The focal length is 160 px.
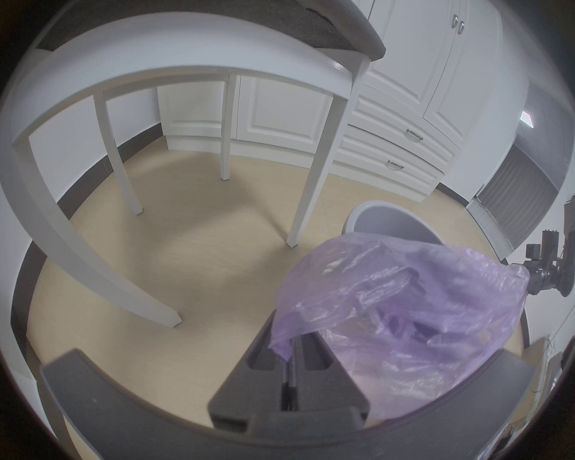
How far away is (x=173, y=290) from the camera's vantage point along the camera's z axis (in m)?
0.278

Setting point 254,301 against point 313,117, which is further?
point 313,117

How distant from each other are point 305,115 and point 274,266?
0.595 metres

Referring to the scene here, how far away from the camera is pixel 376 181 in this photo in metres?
0.774

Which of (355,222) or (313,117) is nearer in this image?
(355,222)

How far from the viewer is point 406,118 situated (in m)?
0.483

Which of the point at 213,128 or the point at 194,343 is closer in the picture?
the point at 194,343

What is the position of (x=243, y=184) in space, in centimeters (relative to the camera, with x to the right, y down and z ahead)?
(-16.6, -17.2, 55.7)

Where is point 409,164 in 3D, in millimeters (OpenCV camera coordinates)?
(647, -353, 655)

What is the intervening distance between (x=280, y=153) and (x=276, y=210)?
0.360m

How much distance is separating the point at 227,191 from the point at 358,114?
607mm

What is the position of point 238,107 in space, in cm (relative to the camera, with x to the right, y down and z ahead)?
(-20.4, -50.8, 52.0)

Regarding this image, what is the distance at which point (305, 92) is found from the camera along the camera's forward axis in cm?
47.4

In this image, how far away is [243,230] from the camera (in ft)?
1.390

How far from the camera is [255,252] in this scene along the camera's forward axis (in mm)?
387

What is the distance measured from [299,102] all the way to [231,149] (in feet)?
1.240

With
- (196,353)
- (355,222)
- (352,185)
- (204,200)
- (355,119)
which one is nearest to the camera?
(355,222)

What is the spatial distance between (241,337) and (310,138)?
0.741 metres

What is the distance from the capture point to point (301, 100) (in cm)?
49.7

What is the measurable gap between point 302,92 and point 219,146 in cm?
44.8

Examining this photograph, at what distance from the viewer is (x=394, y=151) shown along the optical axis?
61.4 centimetres

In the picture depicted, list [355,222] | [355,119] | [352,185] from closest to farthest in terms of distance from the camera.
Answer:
[355,222] < [355,119] < [352,185]

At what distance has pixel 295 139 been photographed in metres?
0.629
